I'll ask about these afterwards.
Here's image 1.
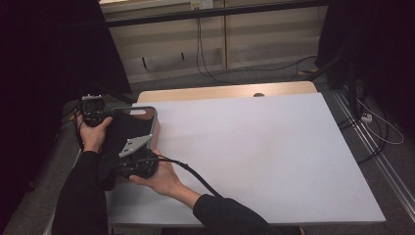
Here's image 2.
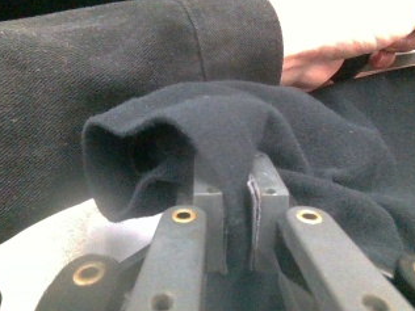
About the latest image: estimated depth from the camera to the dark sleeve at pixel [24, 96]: 10.8 centimetres
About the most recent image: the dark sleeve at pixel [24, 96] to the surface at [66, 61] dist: 2.1 centimetres
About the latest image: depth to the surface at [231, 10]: 13.9 centimetres
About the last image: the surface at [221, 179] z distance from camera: 8.4 centimetres
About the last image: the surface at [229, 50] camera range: 13.9 centimetres
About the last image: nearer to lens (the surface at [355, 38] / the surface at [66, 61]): the surface at [66, 61]
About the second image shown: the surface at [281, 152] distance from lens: 12.4 centimetres
